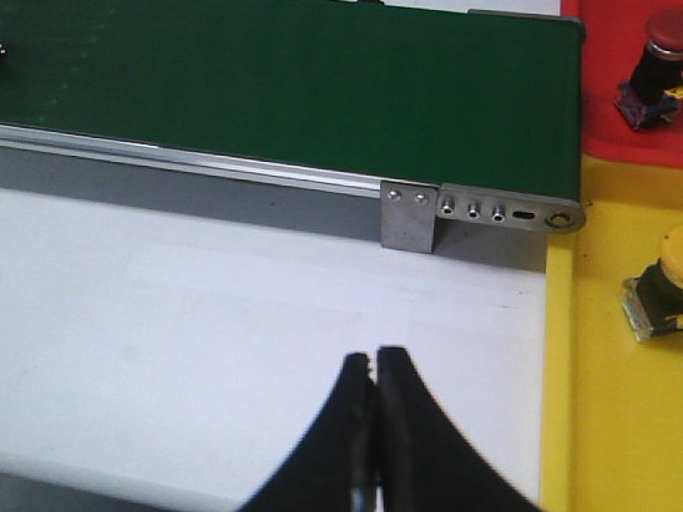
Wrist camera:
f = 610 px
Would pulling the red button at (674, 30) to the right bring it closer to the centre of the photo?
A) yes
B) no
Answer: B) no
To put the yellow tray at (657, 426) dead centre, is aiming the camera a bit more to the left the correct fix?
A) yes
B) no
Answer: B) no
